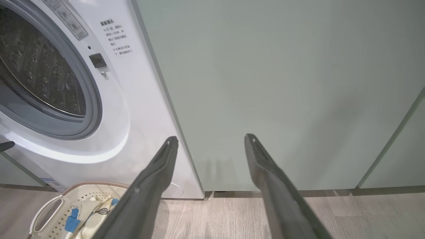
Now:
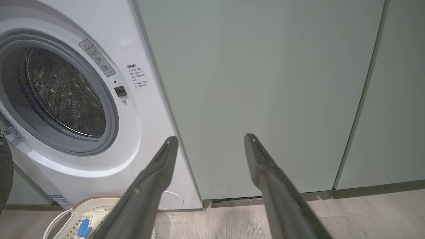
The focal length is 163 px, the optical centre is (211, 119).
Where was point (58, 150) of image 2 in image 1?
[39, 132]
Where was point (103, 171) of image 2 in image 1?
[92, 156]
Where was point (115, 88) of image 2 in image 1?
[91, 56]
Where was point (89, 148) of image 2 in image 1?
[72, 131]
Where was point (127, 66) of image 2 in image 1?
[101, 23]
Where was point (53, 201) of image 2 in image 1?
[45, 184]
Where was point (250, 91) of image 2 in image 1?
[277, 65]
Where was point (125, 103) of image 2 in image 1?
[105, 77]
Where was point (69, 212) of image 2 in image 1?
[59, 199]
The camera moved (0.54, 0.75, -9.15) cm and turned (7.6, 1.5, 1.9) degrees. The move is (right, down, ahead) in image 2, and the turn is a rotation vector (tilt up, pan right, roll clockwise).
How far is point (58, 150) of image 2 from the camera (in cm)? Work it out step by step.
Match in image 1: (39, 132)
Lens distortion: too large to triangulate
Estimated depth ≈ 47.7 cm
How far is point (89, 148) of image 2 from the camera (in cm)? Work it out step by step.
Match in image 1: (72, 131)
Lens distortion: small
Without the rotation = (72, 131) rotated by (-7.6, -1.5, -1.9) degrees = (62, 159)
Parallax in x = 62 - 89 = -27 px
Pixels from centre = 62 - 211 = -149 px
Depth = (focal length · move right - pixels from centre · move ahead) / parallax = (163 · 0.54 - (-149) · (-9.15)) / (-27) = (88.02 - 1363.35) / (-27) = -1275.33 / (-27) = 47.2 cm
